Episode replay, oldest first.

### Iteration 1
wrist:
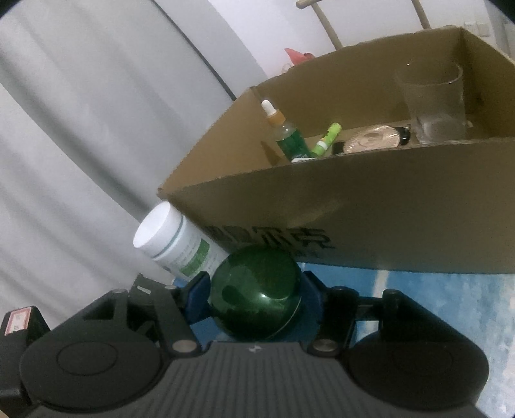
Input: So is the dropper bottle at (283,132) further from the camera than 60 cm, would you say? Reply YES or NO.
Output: NO

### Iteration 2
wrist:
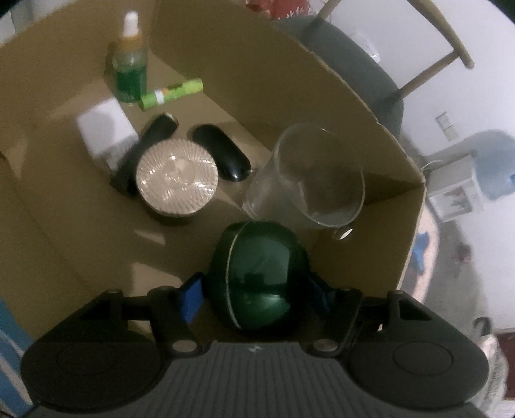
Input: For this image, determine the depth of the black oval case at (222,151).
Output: 19.9 cm
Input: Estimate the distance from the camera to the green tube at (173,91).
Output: 19.5 cm

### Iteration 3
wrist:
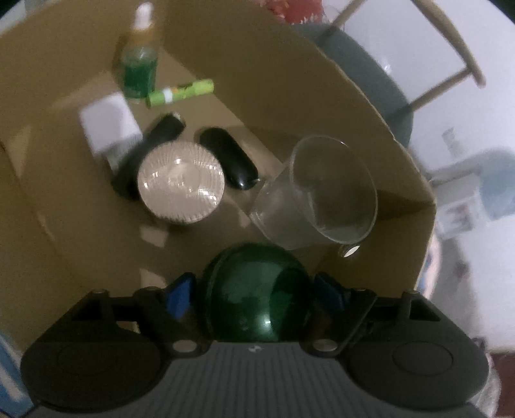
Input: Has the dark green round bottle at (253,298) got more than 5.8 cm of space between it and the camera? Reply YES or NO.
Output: YES
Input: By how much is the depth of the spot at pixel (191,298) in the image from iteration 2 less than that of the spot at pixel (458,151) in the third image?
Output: 87.3 cm
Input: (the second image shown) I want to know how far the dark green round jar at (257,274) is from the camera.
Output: 12.0 cm

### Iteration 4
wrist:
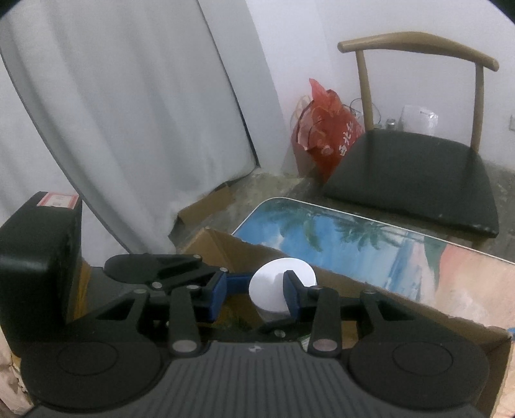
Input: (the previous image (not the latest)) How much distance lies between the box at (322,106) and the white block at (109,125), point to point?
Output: 15.8 cm
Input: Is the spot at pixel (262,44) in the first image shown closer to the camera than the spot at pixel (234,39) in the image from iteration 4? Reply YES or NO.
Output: NO
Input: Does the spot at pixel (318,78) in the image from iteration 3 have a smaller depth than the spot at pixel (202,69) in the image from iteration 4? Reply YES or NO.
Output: YES
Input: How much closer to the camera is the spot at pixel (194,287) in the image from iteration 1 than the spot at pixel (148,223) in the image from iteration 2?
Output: 6.5 cm
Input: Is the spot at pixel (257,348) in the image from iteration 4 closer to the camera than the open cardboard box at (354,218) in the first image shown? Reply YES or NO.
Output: YES
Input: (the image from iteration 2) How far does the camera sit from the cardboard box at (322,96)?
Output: 15.6 cm
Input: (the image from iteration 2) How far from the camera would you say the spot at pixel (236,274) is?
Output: 11.7 cm
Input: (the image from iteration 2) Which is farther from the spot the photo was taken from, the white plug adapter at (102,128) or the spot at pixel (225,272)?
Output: the white plug adapter at (102,128)
